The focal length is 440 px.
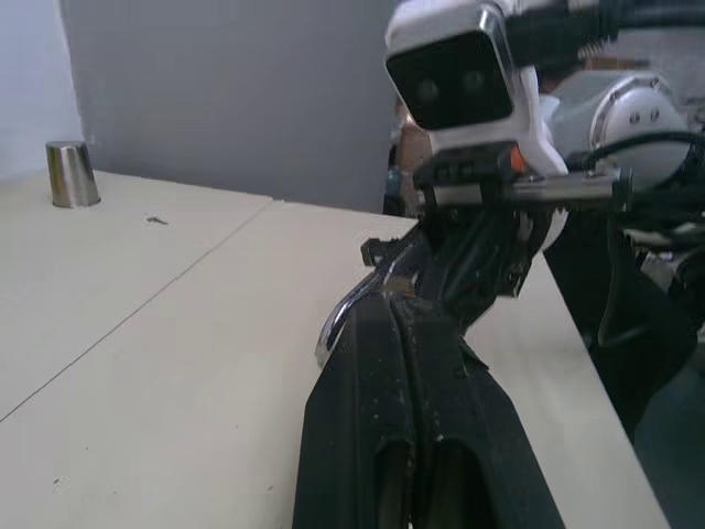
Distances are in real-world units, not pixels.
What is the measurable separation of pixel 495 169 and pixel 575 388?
239 millimetres

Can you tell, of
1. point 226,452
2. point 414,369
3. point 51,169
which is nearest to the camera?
point 414,369

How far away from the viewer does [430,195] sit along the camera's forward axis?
16.0cm

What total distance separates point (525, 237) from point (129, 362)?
26.8cm

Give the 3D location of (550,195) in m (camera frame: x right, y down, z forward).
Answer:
(0.067, -0.024, 0.146)

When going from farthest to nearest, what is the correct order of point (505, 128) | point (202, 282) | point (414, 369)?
point (202, 282) → point (505, 128) → point (414, 369)

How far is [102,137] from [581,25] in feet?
2.444

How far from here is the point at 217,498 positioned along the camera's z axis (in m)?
0.216

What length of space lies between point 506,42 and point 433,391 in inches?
4.74

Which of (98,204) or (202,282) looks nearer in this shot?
(202,282)

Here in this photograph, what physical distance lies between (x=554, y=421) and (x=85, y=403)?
0.298m

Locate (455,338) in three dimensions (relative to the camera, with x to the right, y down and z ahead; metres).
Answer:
(0.017, 0.012, 0.073)

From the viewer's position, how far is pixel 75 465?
0.225 meters

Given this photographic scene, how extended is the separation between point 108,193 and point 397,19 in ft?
1.847

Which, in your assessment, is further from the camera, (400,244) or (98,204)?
(98,204)

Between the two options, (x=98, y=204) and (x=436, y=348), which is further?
(x=98, y=204)

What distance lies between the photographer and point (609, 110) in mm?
222

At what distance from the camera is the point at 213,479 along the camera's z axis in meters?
0.225

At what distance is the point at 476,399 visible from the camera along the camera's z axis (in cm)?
6.4

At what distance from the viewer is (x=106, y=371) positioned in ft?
0.941

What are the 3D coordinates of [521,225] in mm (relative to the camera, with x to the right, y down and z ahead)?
(64, -16, 163)

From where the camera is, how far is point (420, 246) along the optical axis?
0.162 meters

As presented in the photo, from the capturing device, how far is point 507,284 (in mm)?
161
